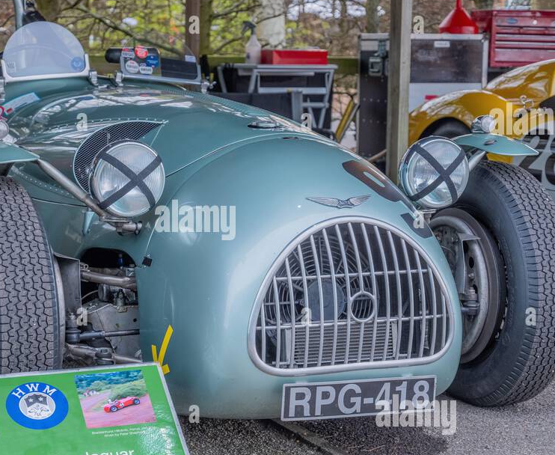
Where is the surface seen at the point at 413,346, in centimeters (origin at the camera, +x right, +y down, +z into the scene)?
(45, 39, 369)

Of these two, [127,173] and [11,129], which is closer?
[127,173]

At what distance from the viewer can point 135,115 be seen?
176 inches

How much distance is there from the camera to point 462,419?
14.4ft

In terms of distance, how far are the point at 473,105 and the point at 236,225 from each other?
4765 millimetres

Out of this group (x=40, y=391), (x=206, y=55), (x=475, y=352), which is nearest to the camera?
(x=40, y=391)

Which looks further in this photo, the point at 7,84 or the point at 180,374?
the point at 7,84

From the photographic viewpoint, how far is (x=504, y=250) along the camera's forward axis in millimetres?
4302

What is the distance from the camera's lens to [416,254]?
12.1 ft

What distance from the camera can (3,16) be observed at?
46.7 ft

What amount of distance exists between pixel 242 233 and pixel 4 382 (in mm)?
872

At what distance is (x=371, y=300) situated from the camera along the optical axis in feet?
11.8

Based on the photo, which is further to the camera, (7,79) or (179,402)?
(7,79)

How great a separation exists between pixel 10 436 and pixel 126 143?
105 centimetres

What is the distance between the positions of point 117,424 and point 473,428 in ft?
5.12

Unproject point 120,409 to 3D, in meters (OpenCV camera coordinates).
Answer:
(-0.48, 0.56, 3.38)

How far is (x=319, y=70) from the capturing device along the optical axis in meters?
9.86

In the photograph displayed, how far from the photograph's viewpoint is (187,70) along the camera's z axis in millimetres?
5437

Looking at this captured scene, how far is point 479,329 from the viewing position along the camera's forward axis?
4.33m

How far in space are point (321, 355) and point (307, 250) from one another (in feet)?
1.12

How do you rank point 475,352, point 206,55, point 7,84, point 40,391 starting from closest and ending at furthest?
1. point 40,391
2. point 475,352
3. point 7,84
4. point 206,55

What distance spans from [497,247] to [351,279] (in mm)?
963

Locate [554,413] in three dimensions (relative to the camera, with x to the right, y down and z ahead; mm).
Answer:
(1107, 746, 4511)
